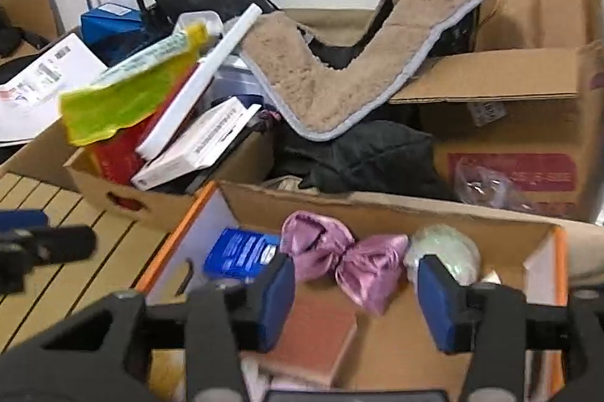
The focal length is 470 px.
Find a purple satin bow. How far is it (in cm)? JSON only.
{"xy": [367, 269], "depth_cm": 37.1}
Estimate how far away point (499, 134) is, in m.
0.509
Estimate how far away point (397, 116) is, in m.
0.473
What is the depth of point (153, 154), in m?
0.452
